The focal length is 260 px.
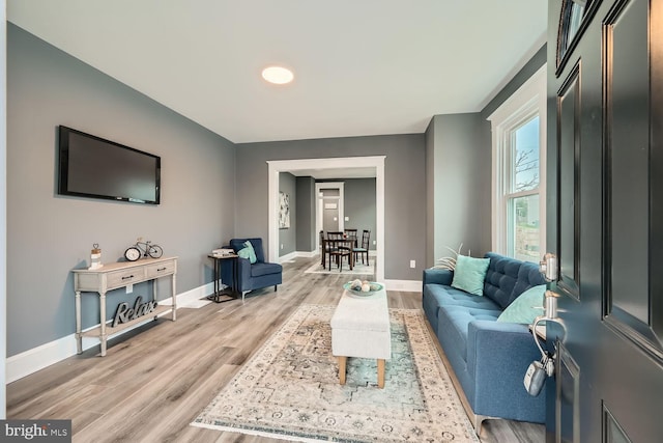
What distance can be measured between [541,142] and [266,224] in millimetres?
4103

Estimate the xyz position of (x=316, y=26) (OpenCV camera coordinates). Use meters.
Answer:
(-0.11, -1.48, 2.00)

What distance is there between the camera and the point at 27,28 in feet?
6.58

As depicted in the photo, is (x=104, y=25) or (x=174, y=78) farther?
(x=174, y=78)

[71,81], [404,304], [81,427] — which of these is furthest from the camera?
[404,304]

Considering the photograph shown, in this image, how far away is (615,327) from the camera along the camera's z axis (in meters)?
0.49

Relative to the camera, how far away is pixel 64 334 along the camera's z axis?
227 centimetres

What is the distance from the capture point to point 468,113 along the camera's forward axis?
365cm

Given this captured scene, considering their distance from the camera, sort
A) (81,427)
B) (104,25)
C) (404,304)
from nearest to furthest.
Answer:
(81,427)
(104,25)
(404,304)

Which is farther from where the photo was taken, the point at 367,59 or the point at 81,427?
the point at 367,59

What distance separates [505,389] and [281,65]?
9.76 feet

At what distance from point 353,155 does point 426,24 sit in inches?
106

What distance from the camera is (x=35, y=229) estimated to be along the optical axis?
82.0 inches

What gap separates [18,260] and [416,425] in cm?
301

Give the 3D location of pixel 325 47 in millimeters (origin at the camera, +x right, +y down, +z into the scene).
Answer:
(-48, -1470, 2223)

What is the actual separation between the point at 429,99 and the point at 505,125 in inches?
35.7

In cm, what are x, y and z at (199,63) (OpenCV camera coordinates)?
(-123, -146, 245)

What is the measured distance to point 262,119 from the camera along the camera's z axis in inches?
151

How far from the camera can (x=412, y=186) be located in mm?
4488

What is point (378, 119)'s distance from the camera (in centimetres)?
384

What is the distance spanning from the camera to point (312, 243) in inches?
336

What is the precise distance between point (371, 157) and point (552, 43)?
3.74 meters
